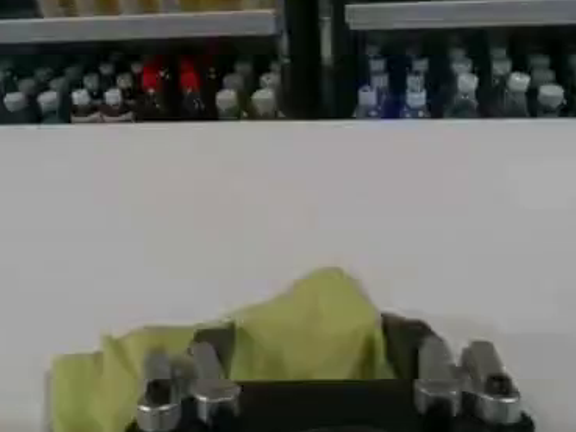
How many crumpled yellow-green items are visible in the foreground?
One item

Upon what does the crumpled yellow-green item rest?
The yellow-green item rests on a flat white surface.

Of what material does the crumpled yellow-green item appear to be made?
Fabric

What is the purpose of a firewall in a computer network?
A firewall monitors network traffic and blocks connections that are not permitted by its rules.

How far apart, point to point, are the spot at 317,312 and pixel 409,162? A rough figure will do. Tell me briefly.
Just about 5 inches.

Along the viewing direction, how far away is the spot at 317,312? A rough figure will do. Tell me briefly.
About 9 inches from the camera.

Could you estimate how far pixel 3,347 is from the camera? A rough figure will do. Tell me briefly.
Roughly 9 inches from the viewpoint.

What's the depth to pixel 325,19? A rough figure will do. Tell me briefly.
30 inches.

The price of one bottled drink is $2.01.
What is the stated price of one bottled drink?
The stated price of one bottled drink is $2.01.

